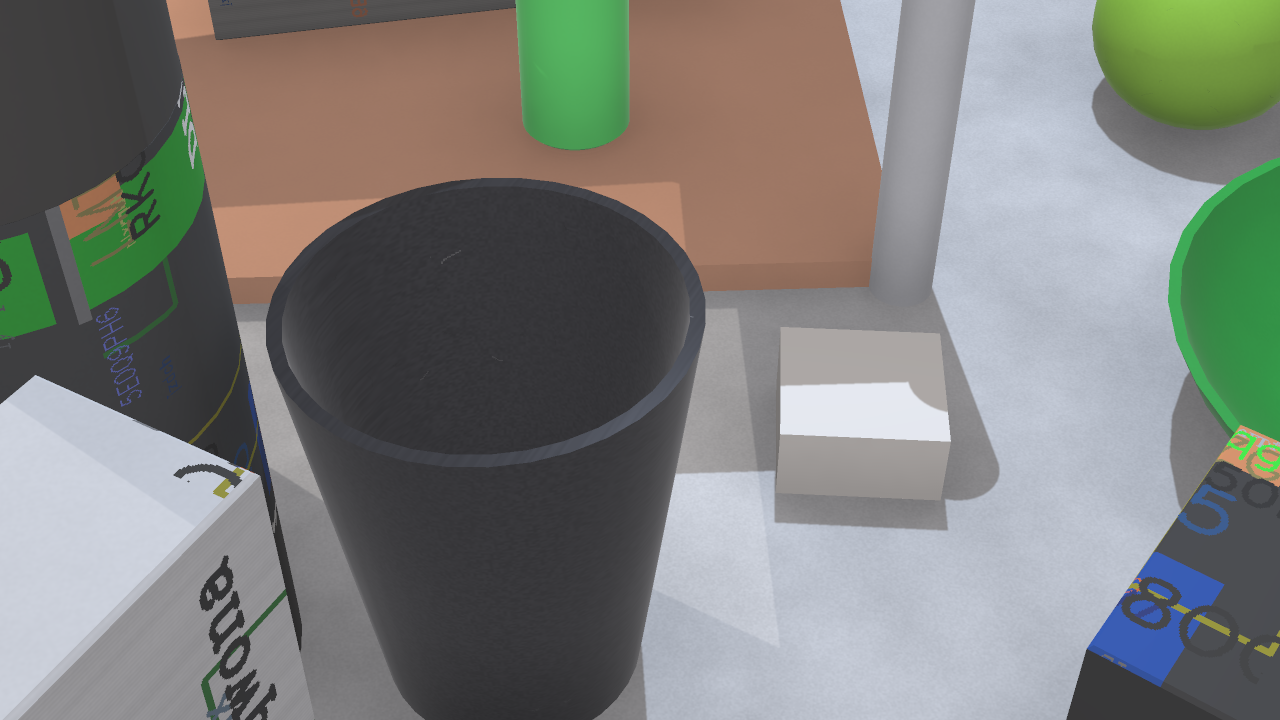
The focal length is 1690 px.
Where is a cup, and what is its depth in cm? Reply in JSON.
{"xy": [487, 371], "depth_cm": 37.5}
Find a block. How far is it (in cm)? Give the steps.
Position in the image: (861, 414)
Endpoints: (776, 410), (947, 417)
Size in pixels = sqrt((947 - 776)^2 + (417 - 410)^2) = 171 px
Actual size ≈ 4.2 cm
Depth = focal length * actual size / size in pixels = 1690 * 4.2 / 171 = 41.5 cm
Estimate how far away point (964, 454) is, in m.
0.431
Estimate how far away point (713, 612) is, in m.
0.394
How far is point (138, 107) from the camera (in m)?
0.269
